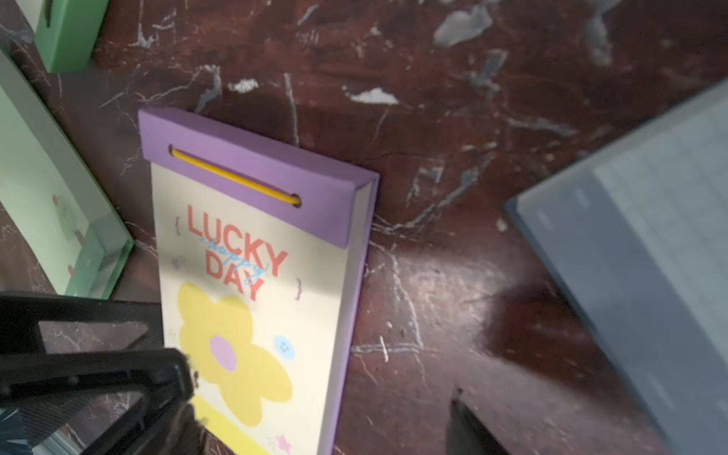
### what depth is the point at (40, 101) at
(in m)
0.189 m

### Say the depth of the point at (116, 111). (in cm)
16.5 cm

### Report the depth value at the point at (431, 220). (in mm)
111 mm

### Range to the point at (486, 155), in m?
0.099 m

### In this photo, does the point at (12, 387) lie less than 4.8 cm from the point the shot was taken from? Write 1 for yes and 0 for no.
0

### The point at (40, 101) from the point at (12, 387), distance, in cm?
17.1 cm

